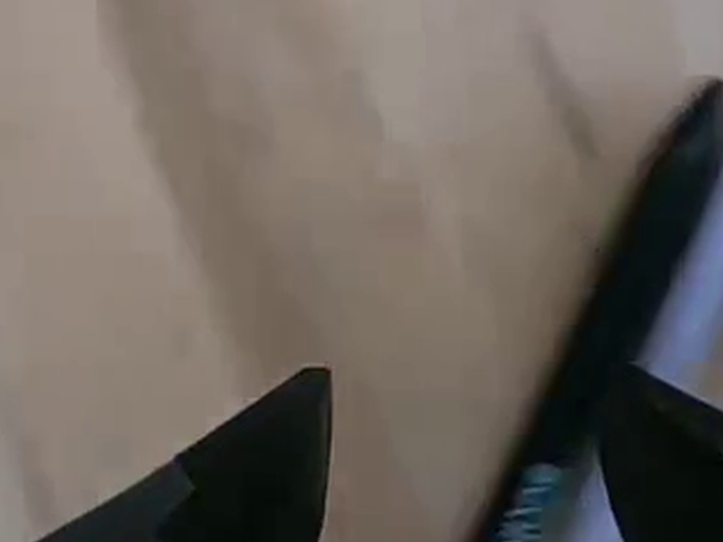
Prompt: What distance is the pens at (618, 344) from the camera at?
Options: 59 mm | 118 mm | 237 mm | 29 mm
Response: 118 mm

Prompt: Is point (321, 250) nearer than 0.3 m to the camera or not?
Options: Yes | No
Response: Yes

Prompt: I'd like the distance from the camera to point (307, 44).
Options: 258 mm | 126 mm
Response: 126 mm

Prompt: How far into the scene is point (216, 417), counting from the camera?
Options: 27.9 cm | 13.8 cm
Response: 13.8 cm

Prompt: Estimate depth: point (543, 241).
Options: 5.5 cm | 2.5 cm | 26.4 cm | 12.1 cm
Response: 12.1 cm

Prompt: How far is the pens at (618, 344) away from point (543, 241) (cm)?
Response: 2.1 cm

